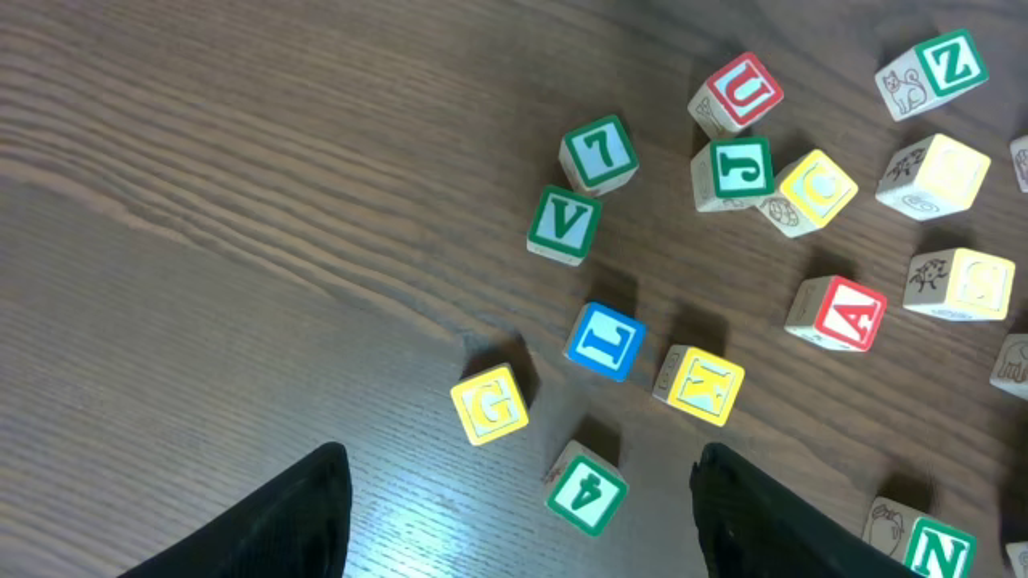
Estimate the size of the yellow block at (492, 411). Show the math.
Actual size ≈ 3.1 cm
Edges: (477, 374), (502, 435)
Apparent size = √((502 - 477)² + (435 - 374)²) = 66 px
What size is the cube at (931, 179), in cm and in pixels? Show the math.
Actual size ≈ 4.2 cm
Edges: (913, 218), (951, 140)
Apparent size = √((951 - 913)² + (218 - 140)²) = 87 px
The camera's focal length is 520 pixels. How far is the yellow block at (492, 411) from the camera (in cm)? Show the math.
Depth = focal length × actual size / apparent size = 520 × 3.1 / 66 = 24.4 cm
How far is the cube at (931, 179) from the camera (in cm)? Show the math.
Depth = focal length × actual size / apparent size = 520 × 4.2 / 87 = 25.1 cm
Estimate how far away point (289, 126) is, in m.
0.292
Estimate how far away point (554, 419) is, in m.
0.279
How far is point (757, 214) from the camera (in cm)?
28.6
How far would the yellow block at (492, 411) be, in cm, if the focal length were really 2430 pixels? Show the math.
Depth = focal length × actual size / apparent size = 2430 × 3.1 / 66 = 114.1 cm
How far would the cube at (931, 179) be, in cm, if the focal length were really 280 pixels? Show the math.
Depth = focal length × actual size / apparent size = 280 × 4.2 / 87 = 13.5 cm
